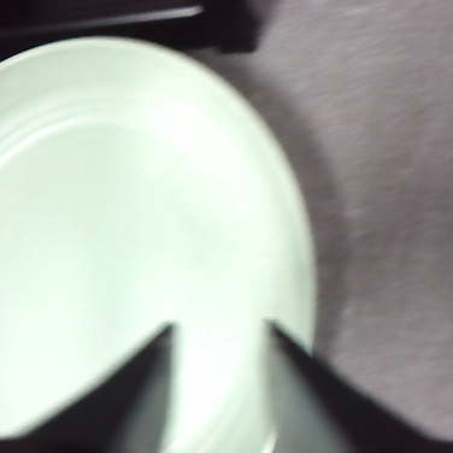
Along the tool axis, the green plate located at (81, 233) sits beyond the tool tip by 4.2 inches.
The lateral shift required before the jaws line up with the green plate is 2.4 inches left.
